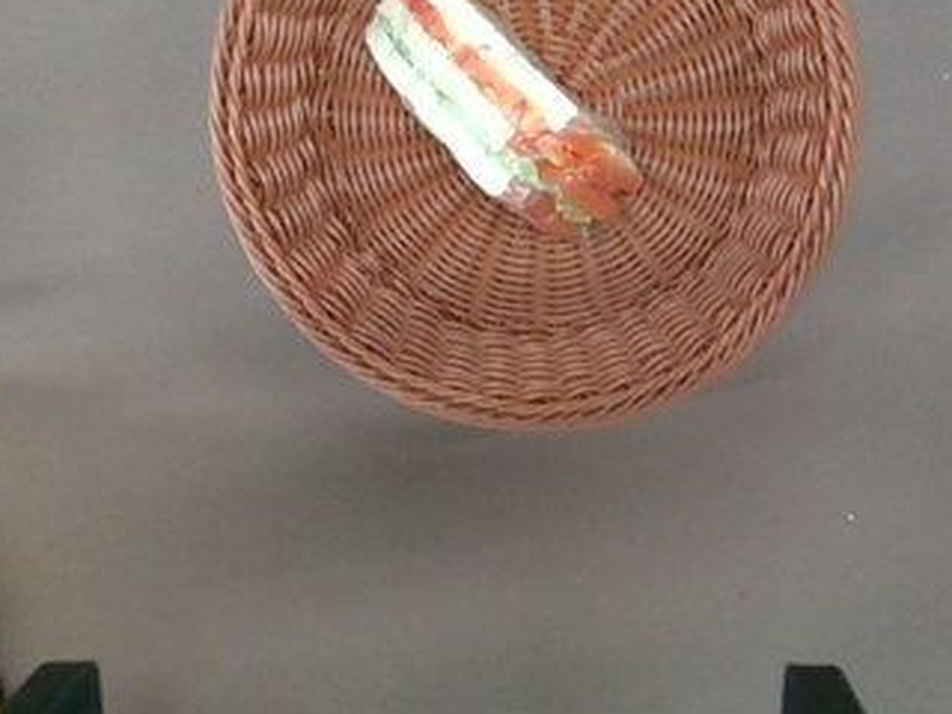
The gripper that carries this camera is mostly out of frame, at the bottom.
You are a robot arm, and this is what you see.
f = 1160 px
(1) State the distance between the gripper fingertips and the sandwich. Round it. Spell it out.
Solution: Thirty-three centimetres.
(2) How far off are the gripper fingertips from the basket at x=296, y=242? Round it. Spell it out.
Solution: Forty-one centimetres.
